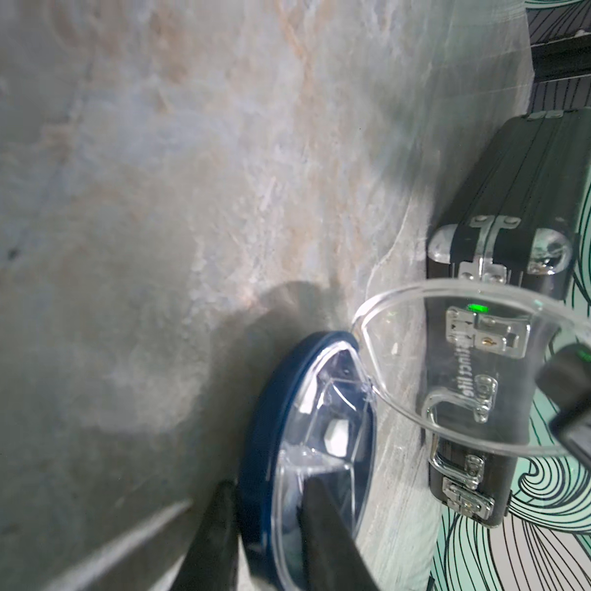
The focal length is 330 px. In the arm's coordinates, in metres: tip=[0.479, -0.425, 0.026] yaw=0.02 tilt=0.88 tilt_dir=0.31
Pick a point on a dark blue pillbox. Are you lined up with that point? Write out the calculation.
Dark blue pillbox: at (262, 435)
Going straight down, the gripper lands at: (269, 486)
Error right in the picture ≈ -0.002 m
Error up in the picture ≈ 0.016 m
Picture right, in the arm's axes = (cos(yaw), sin(yaw)) = (cos(0.02), sin(0.02)) = (1.000, 0.020)
Picture up, in the arm's axes = (-sin(yaw), cos(yaw)) = (-0.020, 1.000)
Move = error right * picture right + error up * picture up = -0.002 * (1.000, 0.020) + 0.016 * (-0.020, 1.000) = (-0.002, 0.016) m
New position = tip + move = (0.479, -0.425) + (-0.002, 0.016) = (0.477, -0.409) m
Length of the move = sqrt((-0.002)^2 + 0.016^2) = 0.016 m
Lined up (within 0.02 m)? 0.016 < 0.02, so yes
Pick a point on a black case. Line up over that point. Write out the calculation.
Black case: at (518, 179)
Going straight down, the gripper lands at: (269, 486)
Error right in the picture ≈ 0.205 m
Error up in the picture ≈ 0.090 m
Picture right, in the arm's axes = (cos(yaw), sin(yaw)) = (cos(0.02), sin(0.02)) = (1.000, 0.020)
Picture up, in the arm's axes = (-sin(yaw), cos(yaw)) = (-0.020, 1.000)
Move = error right * picture right + error up * picture up = 0.205 * (1.000, 0.020) + 0.090 * (-0.020, 1.000) = (0.203, 0.094) m
New position = tip + move = (0.479, -0.425) + (0.203, 0.094) = (0.682, -0.331) m
Length of the move = sqrt(0.203^2 + 0.094^2) = 0.224 m
Lined up before moving (within 0.02 m)? 0.224 >= 0.02, so no
